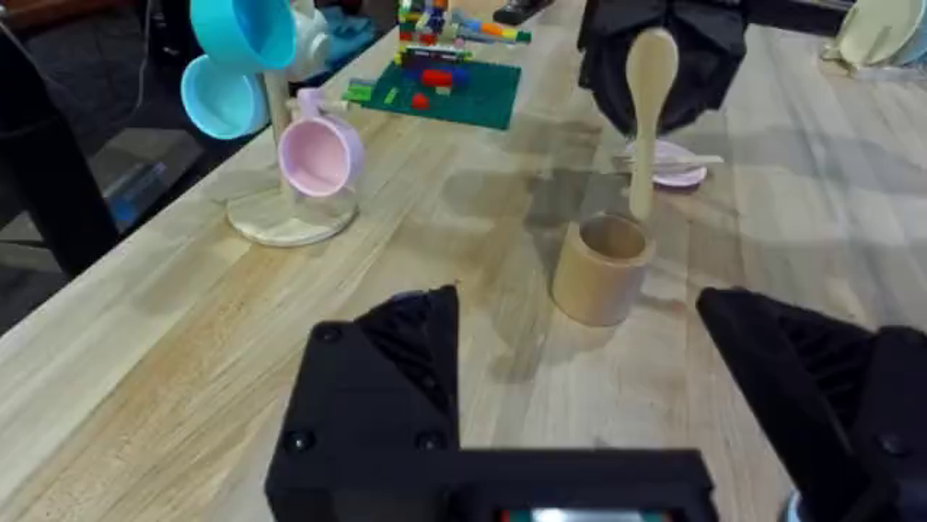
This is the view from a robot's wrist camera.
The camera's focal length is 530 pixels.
Input: Before I pick it up, is the pink cup at (320, 152) wider than 0.099 metres?
Output: no
Input: please estimate depth for the wooden spoon at (652, 65)
Round it.
Output: roughly 0.25 metres
Input: From where this photo was taken, how far away is the green baseplate at (478, 103)? Round it.
Output: roughly 0.59 metres
Input: What is the distance between the camera and the mug stand at (278, 218)? Round it.
Output: roughly 0.41 metres
Input: the depth at the pink cup at (320, 152)? Round it.
Output: roughly 0.38 metres
